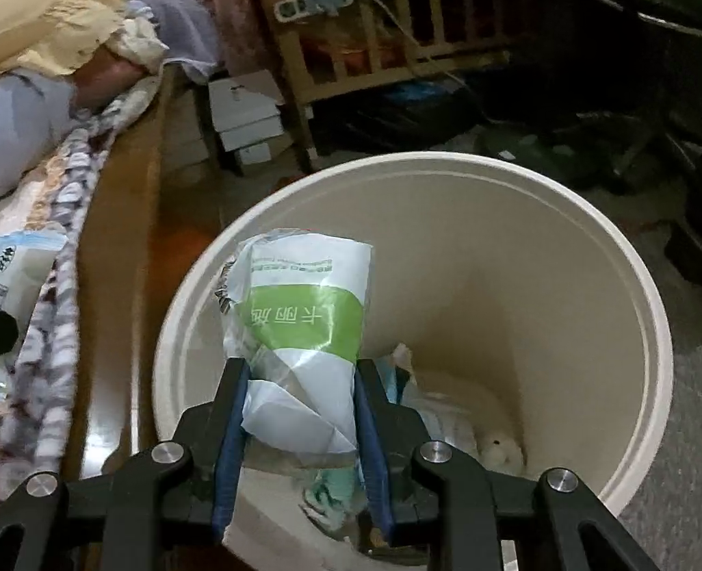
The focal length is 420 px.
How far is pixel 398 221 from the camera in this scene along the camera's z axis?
0.304 meters

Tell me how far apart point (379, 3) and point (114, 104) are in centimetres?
66.6

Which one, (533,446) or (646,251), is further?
(646,251)

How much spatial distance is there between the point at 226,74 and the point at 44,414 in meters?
1.394

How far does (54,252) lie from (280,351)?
12.7 centimetres

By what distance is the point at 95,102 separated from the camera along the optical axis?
0.404 meters

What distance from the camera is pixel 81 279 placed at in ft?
0.840

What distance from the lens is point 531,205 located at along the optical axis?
25.3 centimetres

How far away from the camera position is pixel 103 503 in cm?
6.2

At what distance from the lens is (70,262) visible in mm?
245

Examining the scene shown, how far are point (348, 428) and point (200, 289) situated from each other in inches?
6.50

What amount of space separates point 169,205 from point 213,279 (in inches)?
5.66

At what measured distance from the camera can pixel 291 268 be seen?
0.409 feet

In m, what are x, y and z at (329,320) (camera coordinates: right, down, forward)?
(-0.006, 0.009, 0.112)

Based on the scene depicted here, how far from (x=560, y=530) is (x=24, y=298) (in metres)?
0.197

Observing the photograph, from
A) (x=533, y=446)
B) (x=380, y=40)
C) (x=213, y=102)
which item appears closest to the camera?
(x=533, y=446)

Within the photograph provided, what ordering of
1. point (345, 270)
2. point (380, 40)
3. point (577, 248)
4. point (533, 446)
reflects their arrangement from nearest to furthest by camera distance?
1. point (345, 270)
2. point (577, 248)
3. point (533, 446)
4. point (380, 40)

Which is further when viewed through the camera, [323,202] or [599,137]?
[599,137]

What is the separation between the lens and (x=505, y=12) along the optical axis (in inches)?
34.40

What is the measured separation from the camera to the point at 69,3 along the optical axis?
322 millimetres

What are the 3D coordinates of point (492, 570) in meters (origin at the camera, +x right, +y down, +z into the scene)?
(0.023, 0.042, 0.050)

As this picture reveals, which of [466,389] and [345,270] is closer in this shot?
[345,270]

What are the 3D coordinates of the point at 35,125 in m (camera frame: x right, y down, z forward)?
(-0.349, -0.179, 0.351)
